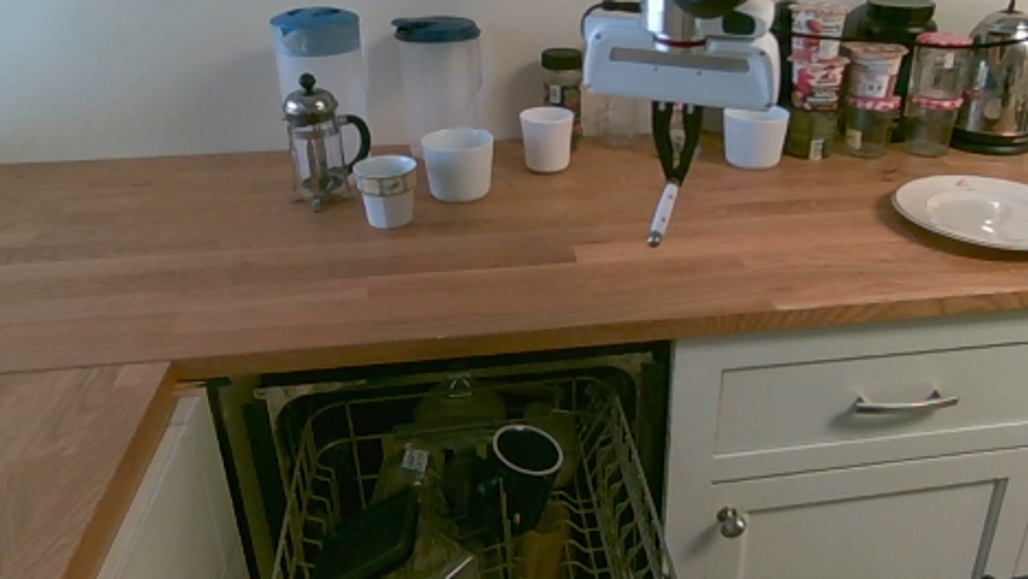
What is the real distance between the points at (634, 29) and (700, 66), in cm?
7.5
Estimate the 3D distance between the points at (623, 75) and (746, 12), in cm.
14.3
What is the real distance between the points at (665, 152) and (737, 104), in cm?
9.8
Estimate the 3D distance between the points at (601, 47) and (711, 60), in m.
0.11
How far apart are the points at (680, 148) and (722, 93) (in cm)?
8.0
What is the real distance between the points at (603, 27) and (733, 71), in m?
0.14
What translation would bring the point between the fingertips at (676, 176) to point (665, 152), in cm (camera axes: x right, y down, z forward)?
-1.5, -2.4, -2.3
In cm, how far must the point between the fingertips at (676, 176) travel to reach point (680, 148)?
4.2
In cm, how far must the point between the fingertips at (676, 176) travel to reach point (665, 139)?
5.1
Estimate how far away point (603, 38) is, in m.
0.89
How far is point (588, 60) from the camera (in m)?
0.90
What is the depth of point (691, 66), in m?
0.87
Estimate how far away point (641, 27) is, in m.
0.86
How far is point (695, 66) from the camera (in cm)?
87.2
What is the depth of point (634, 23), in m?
0.88
